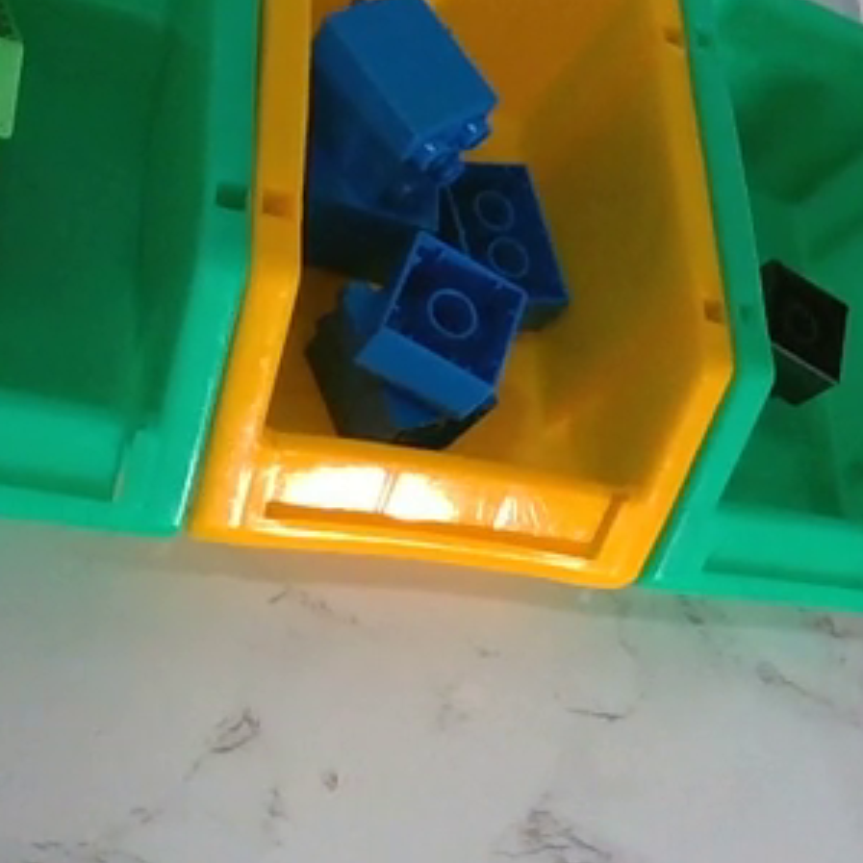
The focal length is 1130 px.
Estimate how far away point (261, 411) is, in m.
0.246
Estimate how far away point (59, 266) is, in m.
0.292
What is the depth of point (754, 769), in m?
0.338
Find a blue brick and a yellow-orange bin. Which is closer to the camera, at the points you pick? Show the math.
Blue brick: at (405, 105), depth ≈ 27.8 cm
Yellow-orange bin: at (558, 4), depth ≈ 33.3 cm
Depths: 27.8 < 33.3
Closer to the camera: blue brick
